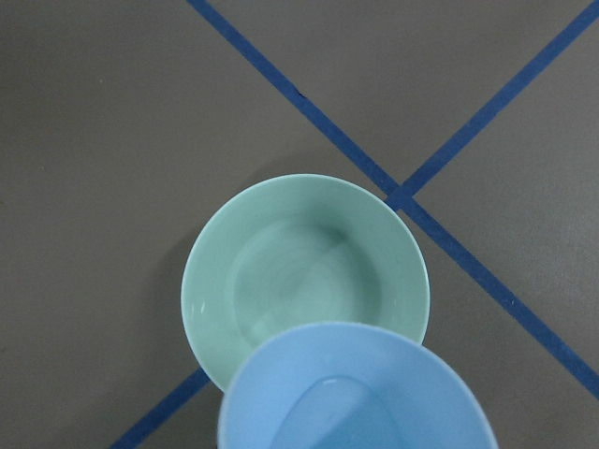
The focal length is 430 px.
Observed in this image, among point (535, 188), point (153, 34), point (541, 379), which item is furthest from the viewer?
point (153, 34)

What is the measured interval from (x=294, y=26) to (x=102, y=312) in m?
0.223

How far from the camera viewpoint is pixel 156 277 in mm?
260

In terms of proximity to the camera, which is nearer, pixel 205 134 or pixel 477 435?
pixel 477 435

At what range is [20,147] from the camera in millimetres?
285

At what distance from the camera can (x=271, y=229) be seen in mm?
248

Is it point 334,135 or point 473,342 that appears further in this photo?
point 334,135

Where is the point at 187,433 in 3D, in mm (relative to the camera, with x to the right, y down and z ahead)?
(-62, 117, 239)

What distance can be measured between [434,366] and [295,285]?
104 millimetres

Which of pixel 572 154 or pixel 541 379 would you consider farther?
pixel 572 154

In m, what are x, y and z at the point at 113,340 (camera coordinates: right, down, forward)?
(-0.109, 0.069, 0.253)

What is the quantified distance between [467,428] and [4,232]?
0.282m

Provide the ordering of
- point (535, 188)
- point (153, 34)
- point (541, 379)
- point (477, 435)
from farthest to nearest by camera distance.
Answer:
point (153, 34) > point (535, 188) > point (541, 379) > point (477, 435)

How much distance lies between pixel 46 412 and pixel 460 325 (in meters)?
0.241

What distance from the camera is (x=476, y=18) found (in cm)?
28.9

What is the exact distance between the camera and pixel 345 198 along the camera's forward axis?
0.230m

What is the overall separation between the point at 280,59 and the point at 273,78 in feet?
0.047

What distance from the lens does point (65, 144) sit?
0.932 feet

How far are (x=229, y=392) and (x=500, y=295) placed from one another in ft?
0.569

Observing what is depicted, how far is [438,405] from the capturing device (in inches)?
6.44

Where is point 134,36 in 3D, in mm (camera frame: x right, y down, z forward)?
(-115, -129, 299)

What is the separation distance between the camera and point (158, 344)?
25.1 centimetres

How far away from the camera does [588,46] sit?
0.921ft
